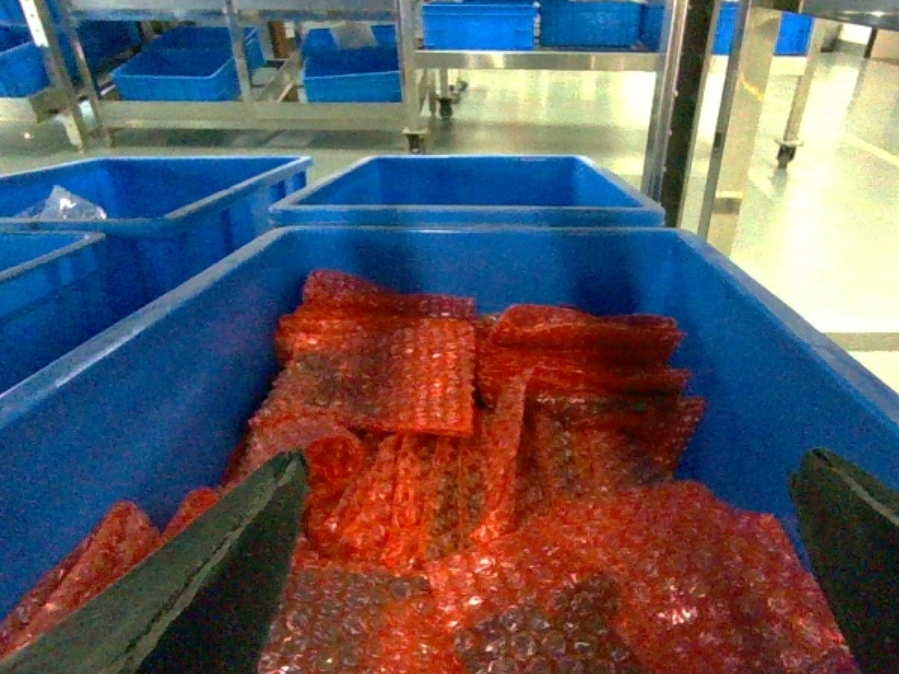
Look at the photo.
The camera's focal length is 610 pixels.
How far must the fingertips go to be at the longer ribbed blue bin at (136, 418)? (Unit: centimetres) Say it as you would aloud.
Twenty-six centimetres
